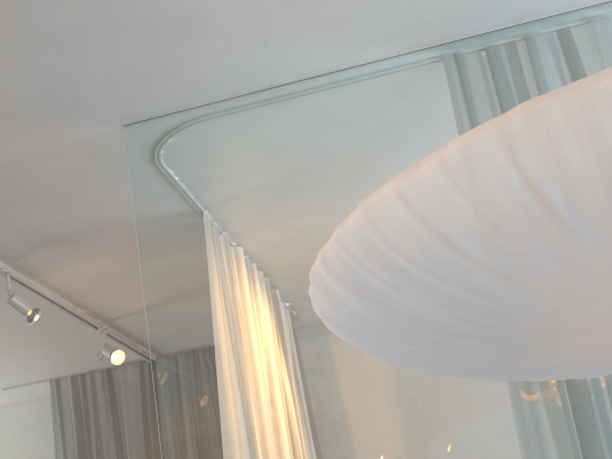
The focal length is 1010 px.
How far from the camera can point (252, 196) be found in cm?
338

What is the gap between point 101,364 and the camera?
6.41m

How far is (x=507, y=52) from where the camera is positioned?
3362 mm

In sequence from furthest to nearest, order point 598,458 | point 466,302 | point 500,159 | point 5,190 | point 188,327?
point 5,190 > point 188,327 > point 598,458 > point 466,302 > point 500,159

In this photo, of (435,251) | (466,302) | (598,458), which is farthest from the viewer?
(598,458)

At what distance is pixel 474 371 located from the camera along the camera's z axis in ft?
6.64

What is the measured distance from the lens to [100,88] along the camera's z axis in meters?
3.33

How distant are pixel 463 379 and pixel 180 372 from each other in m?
0.90

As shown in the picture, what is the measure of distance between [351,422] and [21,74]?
1.49m

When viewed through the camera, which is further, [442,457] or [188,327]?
[188,327]

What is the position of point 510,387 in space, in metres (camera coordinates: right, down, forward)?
(0.61, 0.47, 3.00)

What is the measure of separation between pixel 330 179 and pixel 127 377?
3.48 meters

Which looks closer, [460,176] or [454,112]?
[460,176]

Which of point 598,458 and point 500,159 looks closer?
point 500,159

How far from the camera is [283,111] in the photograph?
3.46 meters

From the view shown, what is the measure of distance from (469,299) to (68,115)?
7.22 feet

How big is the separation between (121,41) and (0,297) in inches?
90.2

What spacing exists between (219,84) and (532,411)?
1475 mm

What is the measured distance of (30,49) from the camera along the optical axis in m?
3.06

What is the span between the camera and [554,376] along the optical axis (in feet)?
6.88

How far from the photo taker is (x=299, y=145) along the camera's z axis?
3.41 metres

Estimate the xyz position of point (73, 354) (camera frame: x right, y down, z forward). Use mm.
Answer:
(-1415, 760, 6097)

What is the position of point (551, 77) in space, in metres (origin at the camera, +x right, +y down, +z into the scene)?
(0.79, -0.48, 3.30)
